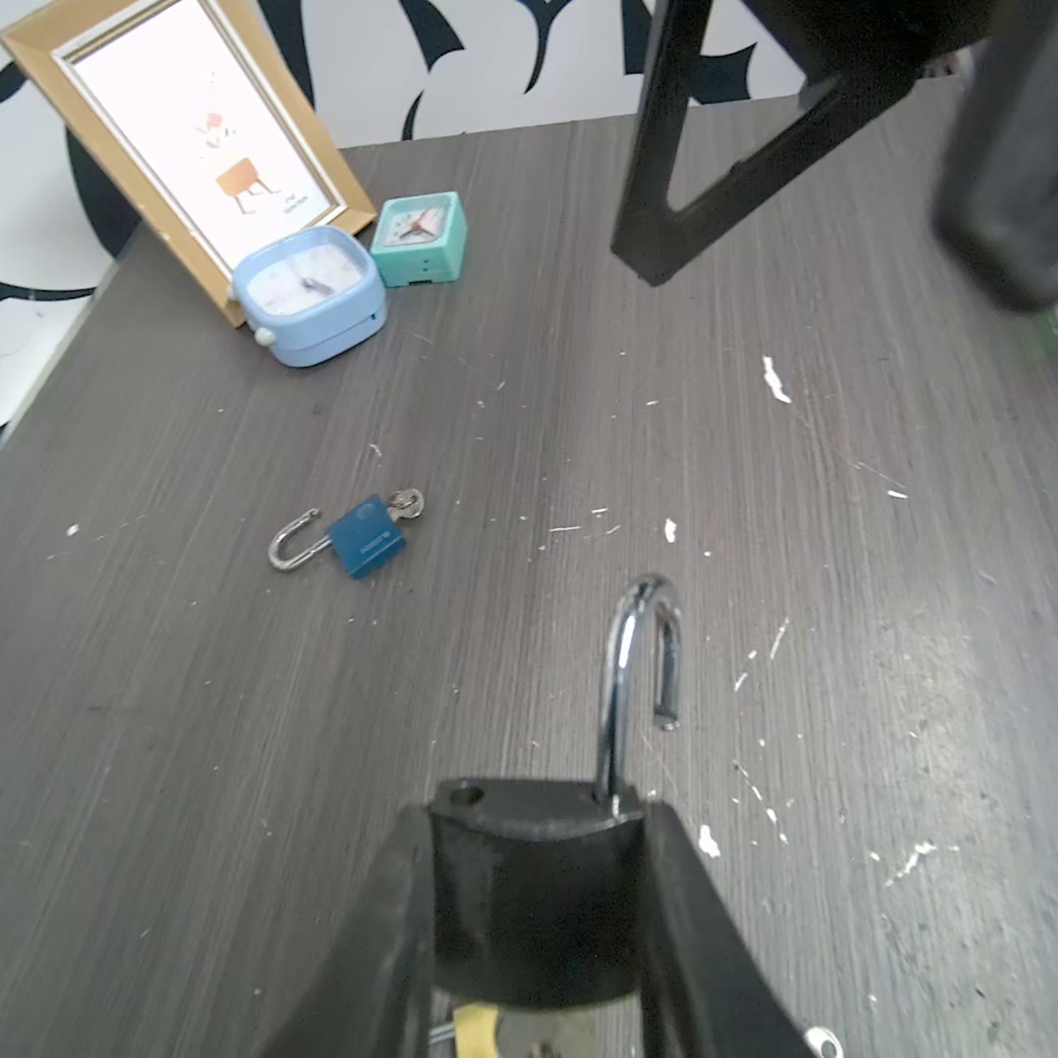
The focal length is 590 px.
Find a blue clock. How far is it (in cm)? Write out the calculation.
Location: (308, 284)
Opposite edges: (250, 323), (375, 266)
Apparent span = √((375 - 250)² + (323 - 266)²) = 137 px
True span ≈ 9.2 cm
Depth = focal length · true span / apparent span = 590 · 9.2 / 137 = 39.6 cm
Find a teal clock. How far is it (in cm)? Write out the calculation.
Location: (419, 240)
Opposite edges: (414, 196), (422, 282)
Apparent span = √((422 - 414)² + (282 - 196)²) = 86 px
True span ≈ 6.7 cm
Depth = focal length · true span / apparent span = 590 · 6.7 / 86 = 46.0 cm
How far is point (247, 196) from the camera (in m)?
0.445
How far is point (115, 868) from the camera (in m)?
0.284
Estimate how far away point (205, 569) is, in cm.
36.0
